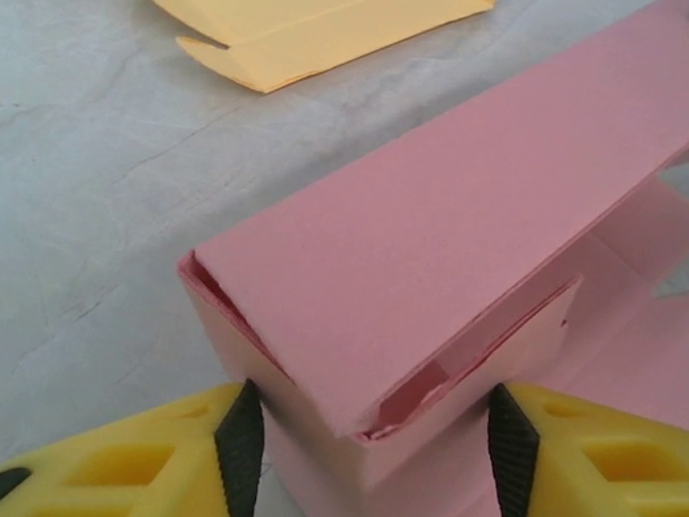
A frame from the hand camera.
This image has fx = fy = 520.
> how much do we translate the arm in the plane at right angles to the fingers to target the pink paper box at pixel (498, 246)
Measure in cm. Round it.
Right by 2 centimetres, up by 4 centimetres
